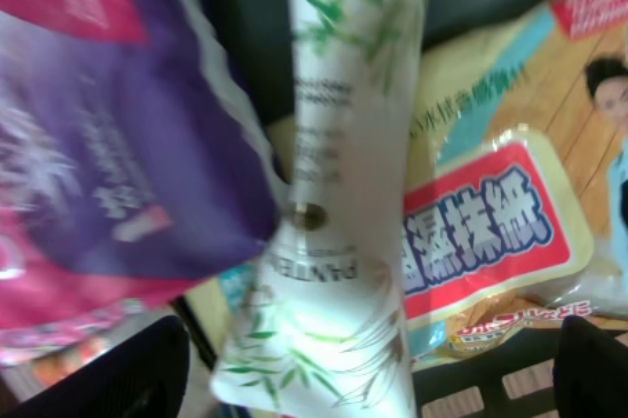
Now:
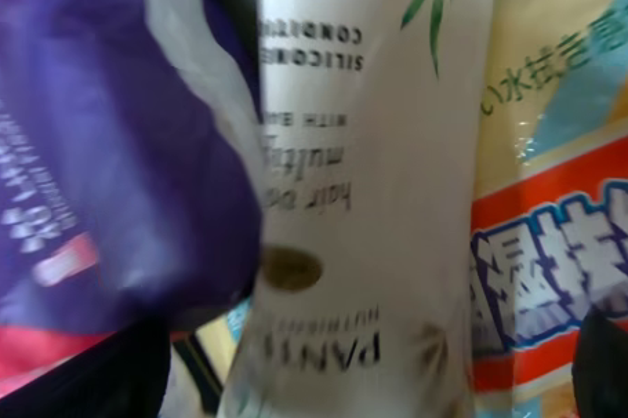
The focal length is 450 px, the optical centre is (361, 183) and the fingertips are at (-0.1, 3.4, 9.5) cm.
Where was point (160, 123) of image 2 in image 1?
[213, 133]
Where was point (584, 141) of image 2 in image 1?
[469, 154]
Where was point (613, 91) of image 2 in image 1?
[485, 125]
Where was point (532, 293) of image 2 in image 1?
[441, 248]
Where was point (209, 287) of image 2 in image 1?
[244, 242]
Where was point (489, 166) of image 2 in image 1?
[414, 171]
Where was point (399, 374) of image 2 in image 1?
[366, 286]
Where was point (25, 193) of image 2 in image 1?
[115, 177]
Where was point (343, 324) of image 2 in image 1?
[335, 252]
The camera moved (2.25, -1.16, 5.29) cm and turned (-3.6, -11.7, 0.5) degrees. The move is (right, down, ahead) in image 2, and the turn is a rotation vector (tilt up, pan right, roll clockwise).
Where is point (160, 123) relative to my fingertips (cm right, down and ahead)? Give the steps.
In image 1: (213, 133)
Lens distortion: small
Corrected for the turn = (213, 133) rotated by (3.6, 11.7, -0.5) degrees = (308, 108)
Shift in x = 308 - 160 = 148 px
Pixels from centre = 308 - 361 = -53 px
Depth = (focal length × move right - pixels from centre × move ahead) / shift = (450 × 2.25 - (-53) × 5.29) / 148 = (1012.5 - (-280.37)) / 148 = 1292.87 / 148 = 8.7 cm
Right of the camera = (x - centre x) × depth / focal length = (160 - 361) × 8.7 / 450 = -3.9 cm
Down from the camera = (y - centre y) × depth / focal length = (123 - 183) × 8.7 / 450 = -1.2 cm
From the fingertips = (right, down, depth) - fingertips = (-3.9, -1.2, 8.7) - (-0.1, 3.4, 9.5) = (-3.8, -4.6, -0.8) cm
Between the fingers? no
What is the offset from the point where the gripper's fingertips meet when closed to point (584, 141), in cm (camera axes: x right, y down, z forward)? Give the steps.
In image 1: (469, 154)
Lens distortion: small
Corrected for the turn = (469, 154) rotated by (3.6, 11.7, -0.5) degrees = (573, 121)
Shift in y = 121 - 141 = -20 px
Pixels from centre = 121 - 183 = -62 px
Depth = (focal length × move down - pixels from centre × move ahead) / shift = (450 × (-1.16) - (-62) × 5.29) / (-20) = (-522 - (-327.98)) / (-20) = -194.02 / (-20) = 9.7 cm
Right of the camera = (x - centre x) × depth / focal length = (584 - 361) × 9.7 / 450 = 4.8 cm
Down from the camera = (y - centre y) × depth / focal length = (141 - 183) × 9.7 / 450 = -0.9 cm
From the fingertips = (right, down, depth) - fingertips = (4.8, -0.9, 9.7) - (-0.1, 3.4, 9.5) = (4.9, -4.3, 0.2) cm
Between the fingers? no
